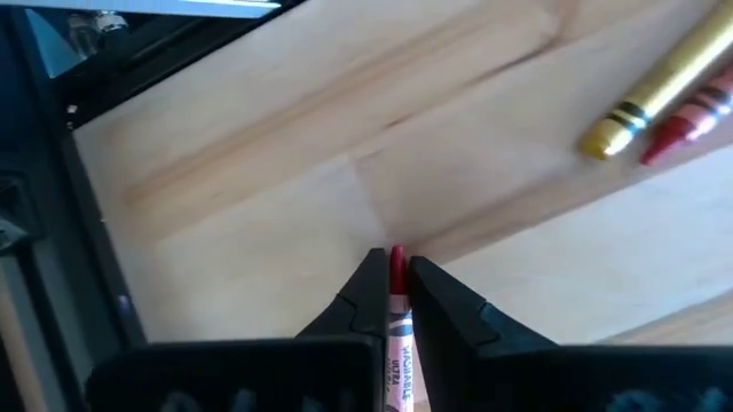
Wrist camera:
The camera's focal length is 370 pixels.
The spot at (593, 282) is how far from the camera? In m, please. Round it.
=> 0.09 meters
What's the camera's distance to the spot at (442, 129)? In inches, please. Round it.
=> 4 inches
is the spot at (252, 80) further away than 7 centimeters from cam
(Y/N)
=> Y
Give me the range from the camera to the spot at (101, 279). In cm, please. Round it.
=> 10 centimeters
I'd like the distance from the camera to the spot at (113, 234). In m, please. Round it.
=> 0.11 meters
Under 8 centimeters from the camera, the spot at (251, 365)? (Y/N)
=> Y
